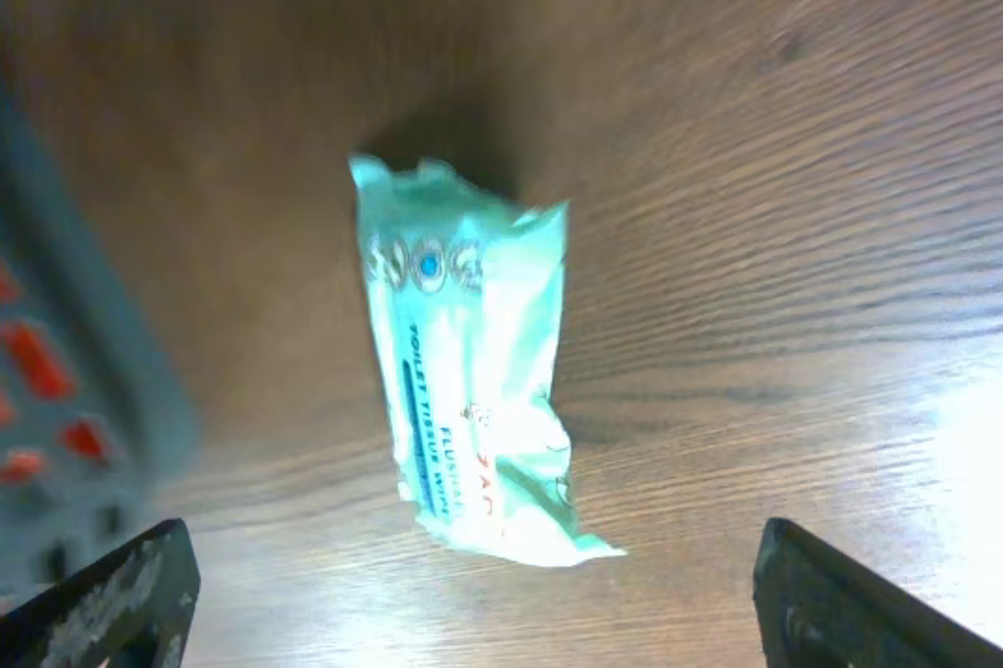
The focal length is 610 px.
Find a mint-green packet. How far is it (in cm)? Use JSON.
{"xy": [462, 252], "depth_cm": 14.7}
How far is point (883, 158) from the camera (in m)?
0.149
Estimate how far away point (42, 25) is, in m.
0.214
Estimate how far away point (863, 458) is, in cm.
17.4
